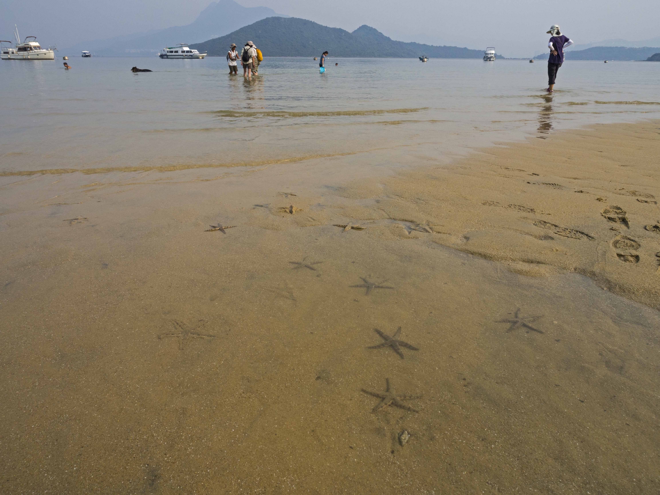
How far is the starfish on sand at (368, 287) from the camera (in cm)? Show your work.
Endpoints: (349, 286), (393, 287)
True span ≈ 30.3 cm
Apparent span = √((393 - 349)² + (287 - 286)²) = 44 px
Focal length ≈ 380 px
Depth = focal length × true span / apparent span = 380 × 30.3 / 44 = 261.7 cm
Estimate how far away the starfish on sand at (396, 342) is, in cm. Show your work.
Endpoints: (367, 347), (419, 349)
True span ≈ 28.4 cm
Apparent span = √((419 - 367)² + (349 - 347)²) = 52 px
Depth = focal length × true span / apparent span = 380 × 28.4 / 52 = 207.5 cm
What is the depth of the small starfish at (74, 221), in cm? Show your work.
Endpoints: (64, 221), (87, 219)
True span ≈ 21.9 cm
Apparent span = √((87 - 64)² + (221 - 219)²) = 23 px
Depth = focal length × true span / apparent span = 380 × 21.9 / 23 = 361.8 cm
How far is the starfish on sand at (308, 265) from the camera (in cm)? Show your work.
Endpoints: (289, 261), (319, 263)
True span ≈ 22.6 cm
Apparent span = √((319 - 289)² + (263 - 261)²) = 30 px
Depth = focal length × true span / apparent span = 380 × 22.6 / 30 = 286.3 cm
